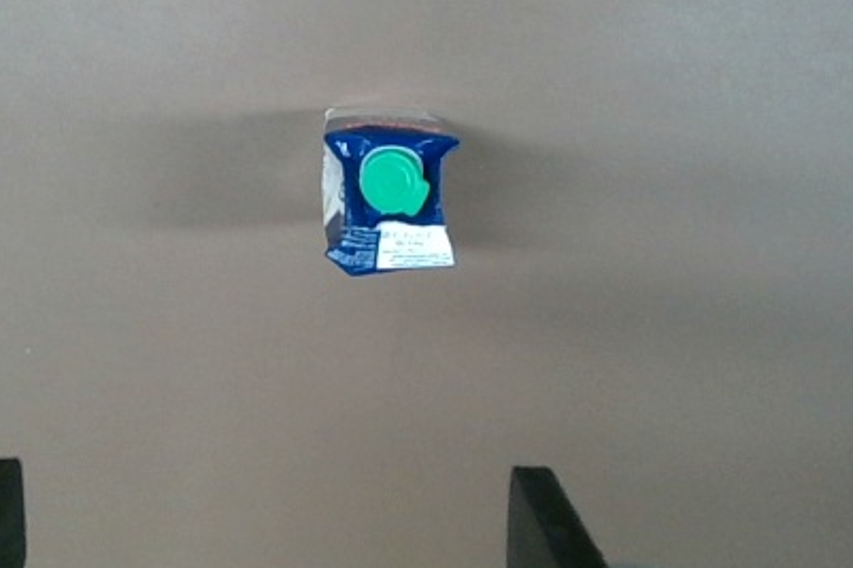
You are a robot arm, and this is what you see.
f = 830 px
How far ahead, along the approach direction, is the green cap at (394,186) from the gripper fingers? around 253 mm
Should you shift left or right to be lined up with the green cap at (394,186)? right
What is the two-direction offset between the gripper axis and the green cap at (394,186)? right 47 mm, up 47 mm
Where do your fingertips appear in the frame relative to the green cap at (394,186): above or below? below
